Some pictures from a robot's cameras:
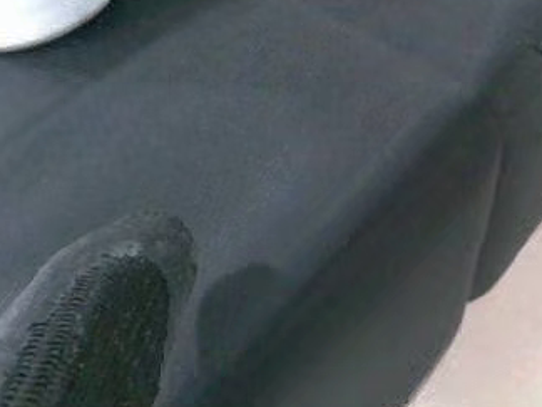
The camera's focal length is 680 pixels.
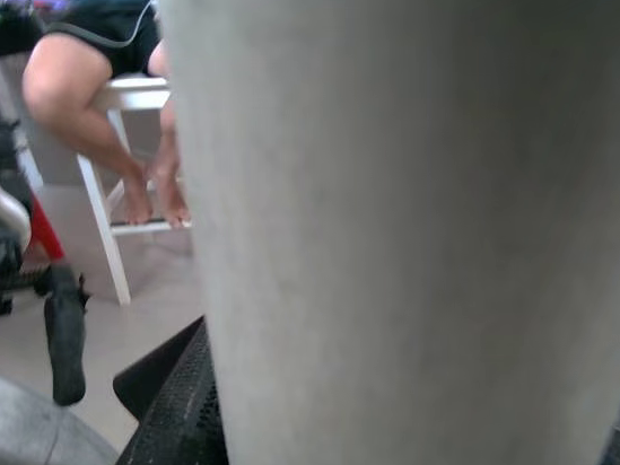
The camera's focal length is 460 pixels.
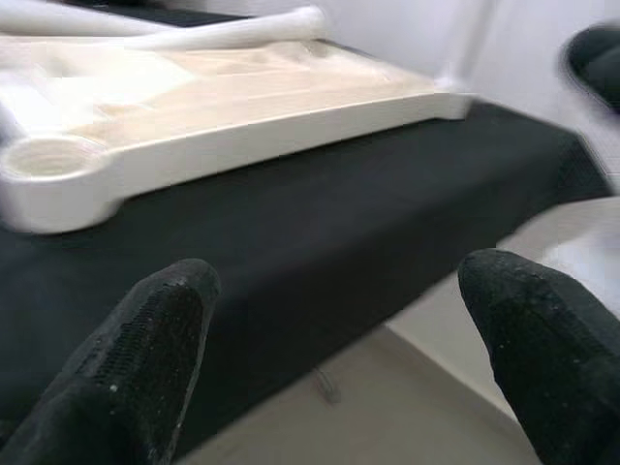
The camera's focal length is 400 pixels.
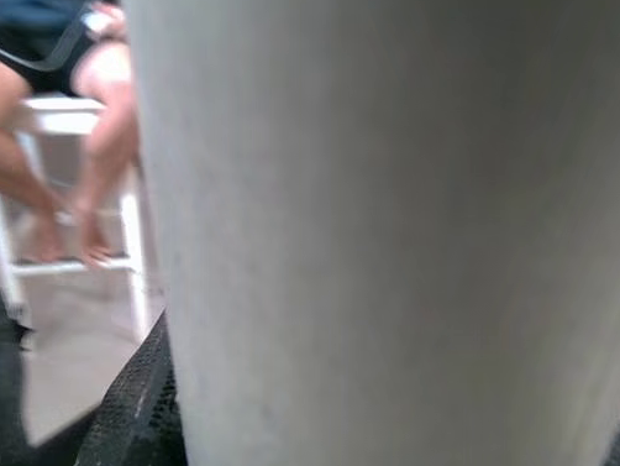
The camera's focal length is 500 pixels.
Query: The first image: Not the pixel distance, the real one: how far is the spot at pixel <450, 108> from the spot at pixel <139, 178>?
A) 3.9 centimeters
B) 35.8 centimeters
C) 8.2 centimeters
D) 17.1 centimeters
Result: C
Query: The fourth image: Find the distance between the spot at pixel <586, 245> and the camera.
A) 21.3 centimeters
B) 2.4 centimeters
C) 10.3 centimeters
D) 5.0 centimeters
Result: D
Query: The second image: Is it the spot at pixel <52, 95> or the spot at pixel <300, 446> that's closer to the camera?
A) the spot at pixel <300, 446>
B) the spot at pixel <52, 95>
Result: A
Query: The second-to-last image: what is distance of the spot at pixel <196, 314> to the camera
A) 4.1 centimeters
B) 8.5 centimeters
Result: B
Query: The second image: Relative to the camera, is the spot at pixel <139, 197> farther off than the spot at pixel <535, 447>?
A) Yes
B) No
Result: A
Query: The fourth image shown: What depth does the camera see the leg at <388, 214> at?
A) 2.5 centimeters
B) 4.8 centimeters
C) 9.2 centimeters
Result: B
